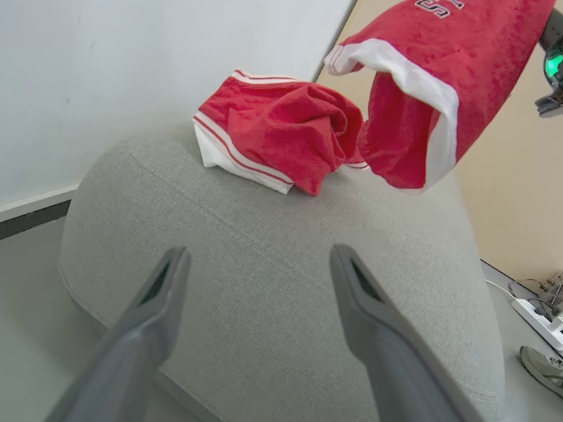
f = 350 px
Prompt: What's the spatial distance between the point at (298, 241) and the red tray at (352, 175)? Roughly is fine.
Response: I can't find the red tray in this picture.

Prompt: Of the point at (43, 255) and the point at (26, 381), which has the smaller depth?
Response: The point at (26, 381)

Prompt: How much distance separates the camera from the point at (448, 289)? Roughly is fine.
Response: 16in

